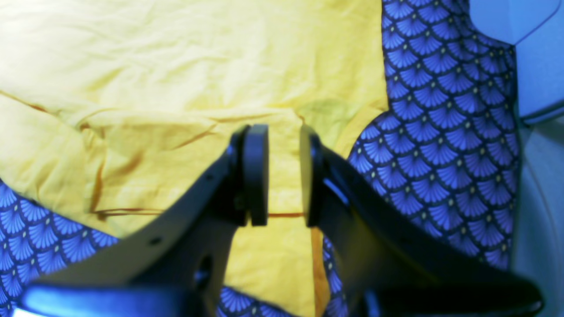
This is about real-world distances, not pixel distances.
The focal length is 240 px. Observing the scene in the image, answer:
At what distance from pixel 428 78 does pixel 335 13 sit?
5.09 inches

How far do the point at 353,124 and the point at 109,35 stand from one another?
29.3cm

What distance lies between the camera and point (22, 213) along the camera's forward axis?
230mm

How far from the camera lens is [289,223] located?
0.754 ft

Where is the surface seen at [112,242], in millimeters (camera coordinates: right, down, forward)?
(-159, 78, 224)

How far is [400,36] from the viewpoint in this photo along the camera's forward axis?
277mm

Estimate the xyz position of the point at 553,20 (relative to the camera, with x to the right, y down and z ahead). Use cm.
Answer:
(28.7, -14.8, 24.9)

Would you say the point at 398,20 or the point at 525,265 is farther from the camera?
the point at 398,20

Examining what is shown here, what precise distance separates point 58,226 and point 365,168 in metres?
0.303

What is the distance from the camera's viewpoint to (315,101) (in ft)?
0.849

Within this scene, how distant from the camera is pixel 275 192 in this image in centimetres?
23.5

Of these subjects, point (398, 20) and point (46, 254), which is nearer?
point (46, 254)

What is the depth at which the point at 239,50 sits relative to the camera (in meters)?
0.267

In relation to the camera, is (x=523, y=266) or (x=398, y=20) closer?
(x=523, y=266)

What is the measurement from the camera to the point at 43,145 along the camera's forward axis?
0.779 feet

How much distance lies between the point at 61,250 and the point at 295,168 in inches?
9.17

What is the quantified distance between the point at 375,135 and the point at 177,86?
0.708ft

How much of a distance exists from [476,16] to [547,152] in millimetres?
177

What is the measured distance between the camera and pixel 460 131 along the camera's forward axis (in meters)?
0.248

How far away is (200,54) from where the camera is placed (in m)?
0.267

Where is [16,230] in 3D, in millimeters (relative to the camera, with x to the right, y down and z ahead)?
(-256, 69, 227)
